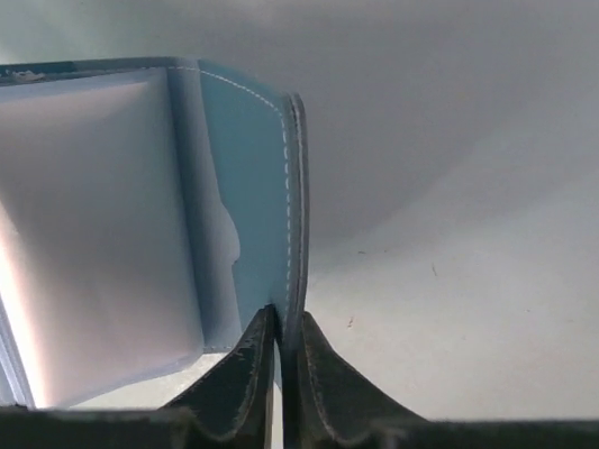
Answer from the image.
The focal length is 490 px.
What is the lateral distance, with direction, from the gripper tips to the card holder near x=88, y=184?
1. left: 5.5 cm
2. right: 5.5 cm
1
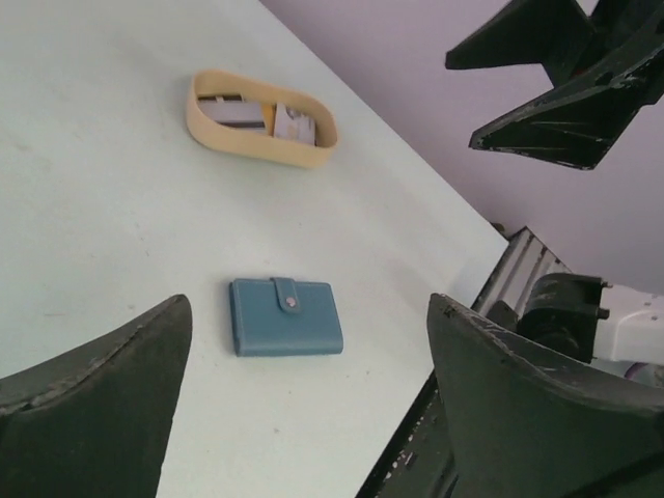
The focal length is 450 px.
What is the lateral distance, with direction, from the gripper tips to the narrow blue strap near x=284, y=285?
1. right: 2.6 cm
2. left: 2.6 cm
2
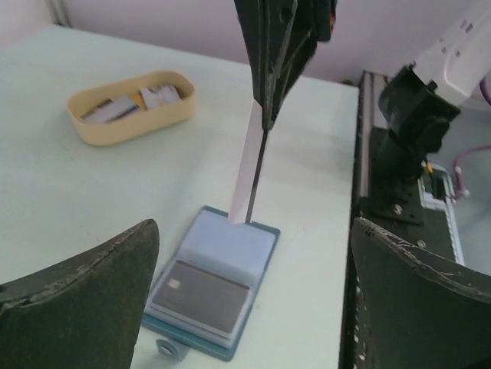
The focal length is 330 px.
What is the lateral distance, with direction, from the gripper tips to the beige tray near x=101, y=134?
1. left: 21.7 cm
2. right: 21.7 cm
1
